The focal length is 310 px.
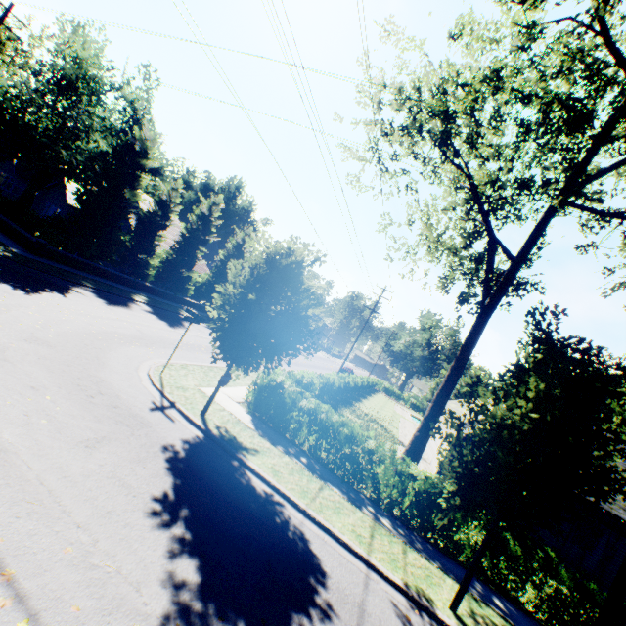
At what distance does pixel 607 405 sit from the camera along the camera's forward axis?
659 cm

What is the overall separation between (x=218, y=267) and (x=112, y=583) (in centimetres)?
3269

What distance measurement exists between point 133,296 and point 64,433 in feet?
56.8

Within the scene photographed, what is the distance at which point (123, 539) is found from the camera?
4.66 metres

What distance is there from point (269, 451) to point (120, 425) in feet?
14.5

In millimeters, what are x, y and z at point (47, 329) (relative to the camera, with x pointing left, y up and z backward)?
(8398, -510, -9898)

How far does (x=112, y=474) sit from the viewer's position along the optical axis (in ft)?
18.8

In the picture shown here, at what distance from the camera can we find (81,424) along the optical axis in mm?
6586

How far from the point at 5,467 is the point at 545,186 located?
803 inches

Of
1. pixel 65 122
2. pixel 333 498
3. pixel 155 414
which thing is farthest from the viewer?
pixel 65 122

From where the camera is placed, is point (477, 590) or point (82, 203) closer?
point (477, 590)

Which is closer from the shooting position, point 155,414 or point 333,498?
point 155,414

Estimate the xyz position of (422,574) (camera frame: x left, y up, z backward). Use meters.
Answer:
(-2.74, -6.58, -7.87)

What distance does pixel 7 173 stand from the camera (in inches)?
1383

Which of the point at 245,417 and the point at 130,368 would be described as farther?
the point at 245,417

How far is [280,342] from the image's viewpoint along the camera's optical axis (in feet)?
31.9

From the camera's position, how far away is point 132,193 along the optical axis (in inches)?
872

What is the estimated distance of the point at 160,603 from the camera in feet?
13.5

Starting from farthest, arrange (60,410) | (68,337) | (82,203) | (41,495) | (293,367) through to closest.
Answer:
1. (293,367)
2. (82,203)
3. (68,337)
4. (60,410)
5. (41,495)

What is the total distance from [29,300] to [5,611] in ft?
37.1

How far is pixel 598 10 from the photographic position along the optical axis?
905 centimetres

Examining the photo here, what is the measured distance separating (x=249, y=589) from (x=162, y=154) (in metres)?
30.3

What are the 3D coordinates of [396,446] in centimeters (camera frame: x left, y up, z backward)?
(-572, -912, -2139)
